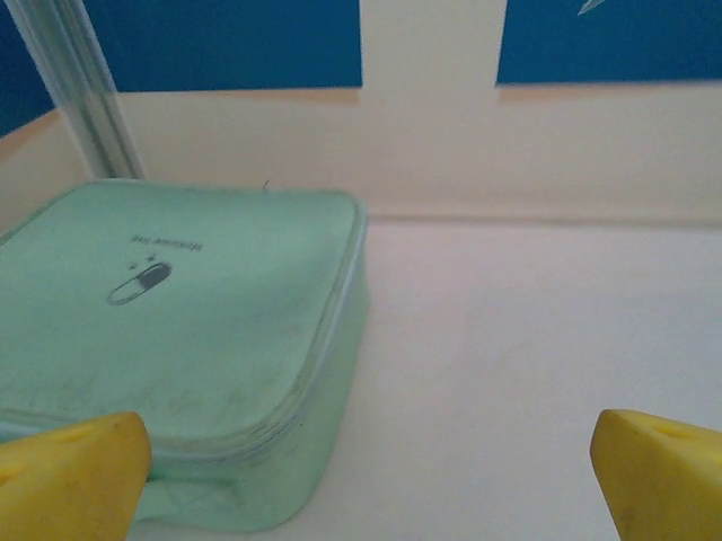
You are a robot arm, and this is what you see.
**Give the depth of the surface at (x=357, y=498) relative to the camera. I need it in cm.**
Approximately 25.2 cm.

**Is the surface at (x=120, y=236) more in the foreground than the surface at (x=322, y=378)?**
No.

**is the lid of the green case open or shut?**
shut

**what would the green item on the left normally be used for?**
It's normally used for storing and carrying medicines.

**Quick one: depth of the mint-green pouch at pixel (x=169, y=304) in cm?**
Approximately 25.3 cm.

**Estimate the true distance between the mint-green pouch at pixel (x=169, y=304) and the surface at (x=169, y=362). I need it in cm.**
Approximately 4.5 cm.

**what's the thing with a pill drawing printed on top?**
a medicine bag

